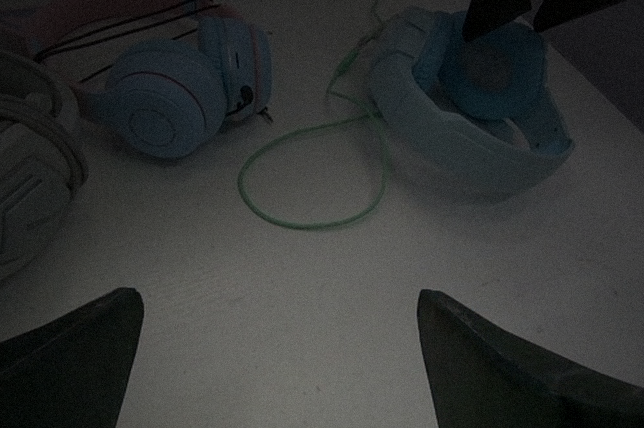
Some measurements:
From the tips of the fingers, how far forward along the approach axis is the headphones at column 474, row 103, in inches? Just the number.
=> 13.6
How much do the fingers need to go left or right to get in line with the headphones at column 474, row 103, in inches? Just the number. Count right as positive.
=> +7.1
